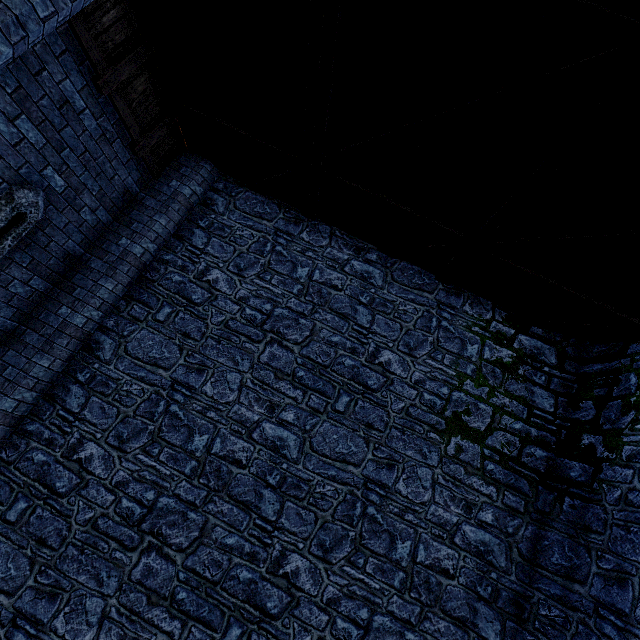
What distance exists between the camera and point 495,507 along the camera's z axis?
5125 mm

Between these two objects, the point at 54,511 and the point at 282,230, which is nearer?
the point at 54,511

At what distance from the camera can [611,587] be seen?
3867 mm

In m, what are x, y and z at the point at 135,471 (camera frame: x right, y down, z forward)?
(-2.80, 2.30, 4.86)

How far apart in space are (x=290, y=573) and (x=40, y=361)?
4.93m

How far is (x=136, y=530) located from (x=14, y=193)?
4856 millimetres

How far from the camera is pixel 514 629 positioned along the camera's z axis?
4496mm

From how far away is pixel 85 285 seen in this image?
539 cm

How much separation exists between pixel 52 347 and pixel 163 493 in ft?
9.38

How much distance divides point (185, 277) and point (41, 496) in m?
3.92

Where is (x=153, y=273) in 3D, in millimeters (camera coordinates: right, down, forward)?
(-3081, -861, 5922)

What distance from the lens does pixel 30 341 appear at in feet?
16.5

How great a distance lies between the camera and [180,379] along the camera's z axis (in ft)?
17.6

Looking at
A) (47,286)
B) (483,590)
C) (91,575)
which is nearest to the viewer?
(91,575)

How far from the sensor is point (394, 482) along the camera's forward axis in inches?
201

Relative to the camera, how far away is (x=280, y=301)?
19.5 ft

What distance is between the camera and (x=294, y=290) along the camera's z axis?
6.05 m

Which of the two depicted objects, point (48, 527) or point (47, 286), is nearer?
point (48, 527)

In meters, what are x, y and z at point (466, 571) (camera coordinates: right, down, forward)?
(2.20, 3.78, 4.80)

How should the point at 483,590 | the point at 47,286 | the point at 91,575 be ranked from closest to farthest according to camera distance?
1. the point at 91,575
2. the point at 483,590
3. the point at 47,286

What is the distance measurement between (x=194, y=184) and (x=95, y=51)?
2.33 metres

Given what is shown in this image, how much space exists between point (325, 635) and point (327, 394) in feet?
10.7
